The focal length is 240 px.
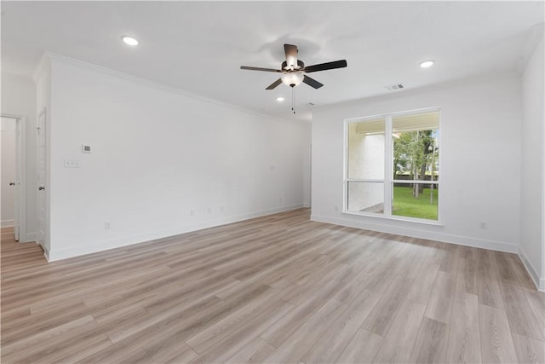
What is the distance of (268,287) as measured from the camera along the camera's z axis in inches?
100

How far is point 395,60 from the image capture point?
10.8ft

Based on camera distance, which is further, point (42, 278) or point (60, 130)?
point (60, 130)

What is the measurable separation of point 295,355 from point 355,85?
4191 millimetres

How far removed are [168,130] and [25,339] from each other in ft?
11.5

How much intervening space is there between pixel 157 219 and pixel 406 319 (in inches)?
160

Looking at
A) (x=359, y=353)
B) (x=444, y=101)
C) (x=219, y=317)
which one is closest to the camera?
(x=359, y=353)

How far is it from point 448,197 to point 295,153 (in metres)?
4.48

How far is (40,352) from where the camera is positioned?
1626 millimetres

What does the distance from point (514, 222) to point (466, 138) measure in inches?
58.7

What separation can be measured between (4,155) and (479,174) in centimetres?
970

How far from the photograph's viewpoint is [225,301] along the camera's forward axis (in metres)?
2.29

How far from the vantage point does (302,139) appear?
811 centimetres

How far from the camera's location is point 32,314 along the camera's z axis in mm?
2074

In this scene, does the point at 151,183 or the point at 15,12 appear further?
the point at 151,183

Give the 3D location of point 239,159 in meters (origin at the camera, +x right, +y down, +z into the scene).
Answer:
(-0.83, -0.56, 5.98)

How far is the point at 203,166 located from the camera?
5.18 m

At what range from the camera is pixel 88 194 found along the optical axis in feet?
11.7

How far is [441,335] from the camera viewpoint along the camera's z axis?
5.93ft

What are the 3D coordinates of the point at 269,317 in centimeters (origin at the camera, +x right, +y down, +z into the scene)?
(-3, 116, 203)

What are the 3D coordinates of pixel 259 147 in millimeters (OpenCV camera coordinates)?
(-364, -939, 6531)

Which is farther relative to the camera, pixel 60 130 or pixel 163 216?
pixel 163 216

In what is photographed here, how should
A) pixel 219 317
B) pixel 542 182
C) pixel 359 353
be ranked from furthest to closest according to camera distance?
1. pixel 542 182
2. pixel 219 317
3. pixel 359 353
